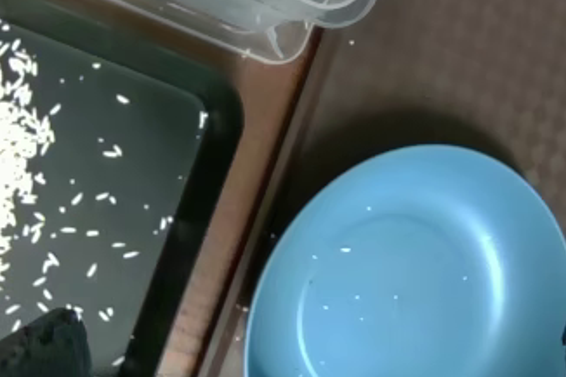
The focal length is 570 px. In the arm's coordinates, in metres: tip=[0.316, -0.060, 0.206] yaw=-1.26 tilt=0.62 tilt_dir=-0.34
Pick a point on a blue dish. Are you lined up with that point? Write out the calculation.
Blue dish: at (417, 294)
Going straight down, the gripper lands at: (160, 211)
Gap right in the image ≈ 0.151 m
Gap up in the image ≈ -0.054 m
Image right, in the arm's axes = (cos(yaw), sin(yaw)) = (cos(-1.26), sin(-1.26)) = (0.306, -0.952)
Image up, in the arm's axes = (-sin(yaw), cos(yaw)) = (0.952, 0.306)
Move = gap right × image right + gap up × image up = 0.151 × (0.306, -0.952) + (-0.054) × (0.952, 0.306) = (-0.005, -0.160) m
Target = tip + move = (0.316, -0.060) + (-0.005, -0.160) = (0.311, -0.220) m
Distance to move = √((-0.005)² + (-0.160)²) = 0.160 m
Lined up (within 0.02 m)? 0.160 ≥ 0.02, so no
